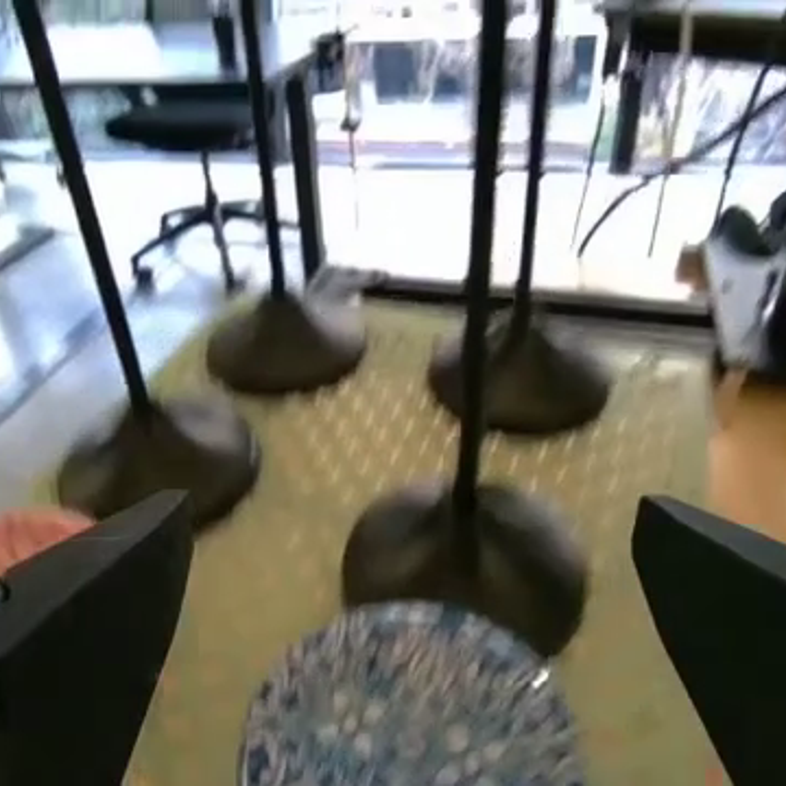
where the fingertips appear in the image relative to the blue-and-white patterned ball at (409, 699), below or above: above
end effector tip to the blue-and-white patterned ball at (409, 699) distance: 42 mm
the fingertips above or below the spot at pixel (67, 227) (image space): below
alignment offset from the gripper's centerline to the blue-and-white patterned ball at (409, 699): 2 mm to the right, 41 mm down
